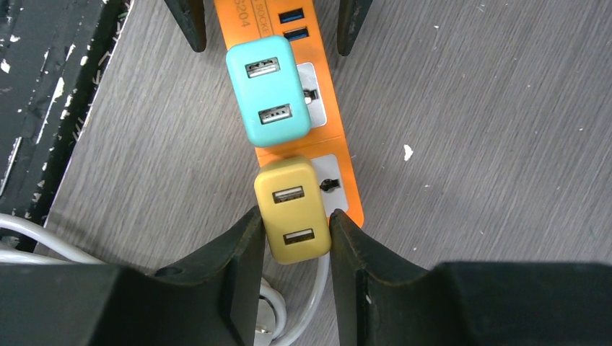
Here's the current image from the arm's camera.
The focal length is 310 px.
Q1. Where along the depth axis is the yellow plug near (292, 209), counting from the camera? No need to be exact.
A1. ~5 inches

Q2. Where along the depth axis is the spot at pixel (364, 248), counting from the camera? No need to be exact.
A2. ~4 inches

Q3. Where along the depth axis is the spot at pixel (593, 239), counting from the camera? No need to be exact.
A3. ~9 inches

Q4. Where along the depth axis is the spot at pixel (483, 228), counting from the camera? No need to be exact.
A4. ~9 inches

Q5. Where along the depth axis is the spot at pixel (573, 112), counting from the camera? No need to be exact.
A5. ~9 inches

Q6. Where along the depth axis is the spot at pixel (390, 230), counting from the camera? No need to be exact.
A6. ~8 inches

